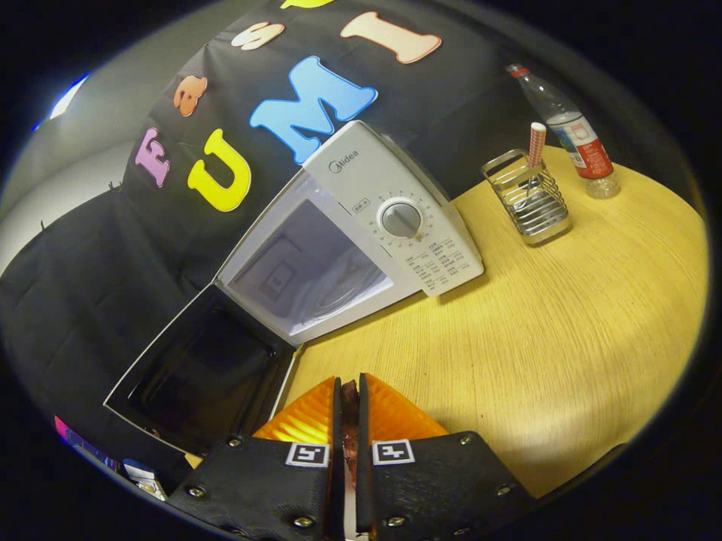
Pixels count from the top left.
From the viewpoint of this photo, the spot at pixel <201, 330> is 0.34 metres away.
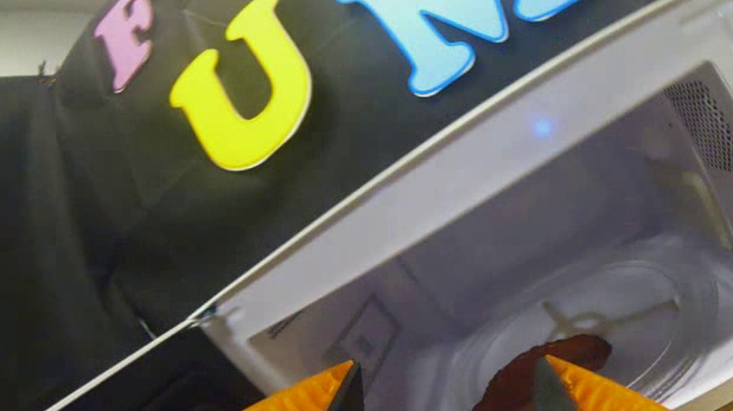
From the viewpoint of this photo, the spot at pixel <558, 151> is 0.12 metres away.
